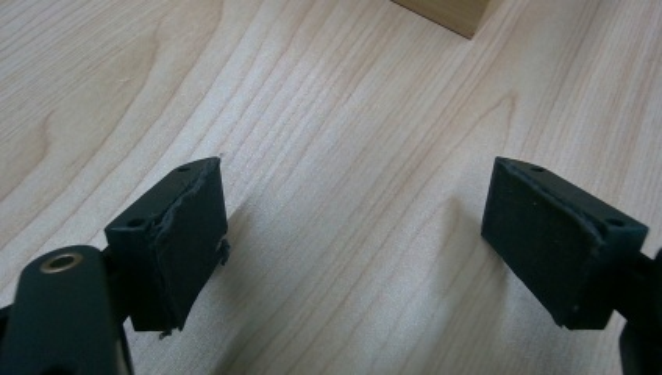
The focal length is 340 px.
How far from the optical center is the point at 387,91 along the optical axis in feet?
0.403

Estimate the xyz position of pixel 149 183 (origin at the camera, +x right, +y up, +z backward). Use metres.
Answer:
(-0.058, 0.001, -0.107)

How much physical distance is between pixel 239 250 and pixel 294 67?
0.232ft

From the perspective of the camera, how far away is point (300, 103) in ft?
0.394

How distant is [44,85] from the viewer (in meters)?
0.124

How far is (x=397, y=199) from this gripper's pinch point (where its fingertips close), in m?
0.012

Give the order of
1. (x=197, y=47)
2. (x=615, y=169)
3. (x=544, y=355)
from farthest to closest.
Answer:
(x=197, y=47) → (x=615, y=169) → (x=544, y=355)

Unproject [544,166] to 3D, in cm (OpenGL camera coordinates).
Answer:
(7.0, 0.7, -11.0)

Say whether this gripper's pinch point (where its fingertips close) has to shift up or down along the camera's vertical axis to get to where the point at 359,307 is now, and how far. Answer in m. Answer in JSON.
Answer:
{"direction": "down", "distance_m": 0.031}

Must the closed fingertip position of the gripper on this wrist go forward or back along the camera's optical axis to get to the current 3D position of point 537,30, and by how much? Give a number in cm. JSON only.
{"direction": "forward", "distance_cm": 2.5}

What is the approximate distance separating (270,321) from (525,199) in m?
0.069

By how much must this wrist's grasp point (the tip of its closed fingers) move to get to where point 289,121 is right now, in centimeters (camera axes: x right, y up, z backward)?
(-2.4, 2.5, -0.6)

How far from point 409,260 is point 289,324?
3.8 centimetres

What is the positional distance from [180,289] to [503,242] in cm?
7.4

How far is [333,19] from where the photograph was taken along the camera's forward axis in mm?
138

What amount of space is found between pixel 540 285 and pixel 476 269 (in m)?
0.029

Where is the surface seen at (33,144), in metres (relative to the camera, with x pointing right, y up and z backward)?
(-0.100, 0.015, -0.113)

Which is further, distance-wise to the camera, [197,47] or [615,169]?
[197,47]

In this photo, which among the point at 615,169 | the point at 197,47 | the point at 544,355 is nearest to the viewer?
the point at 544,355

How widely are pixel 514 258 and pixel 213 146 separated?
94mm

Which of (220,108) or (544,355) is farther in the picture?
(220,108)

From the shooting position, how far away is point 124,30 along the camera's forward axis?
0.444 ft

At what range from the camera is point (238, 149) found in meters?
0.113

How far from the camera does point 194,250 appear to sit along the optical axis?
0.238 feet

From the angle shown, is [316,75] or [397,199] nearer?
[397,199]

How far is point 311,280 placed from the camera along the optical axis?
95mm

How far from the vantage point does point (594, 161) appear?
11.1cm
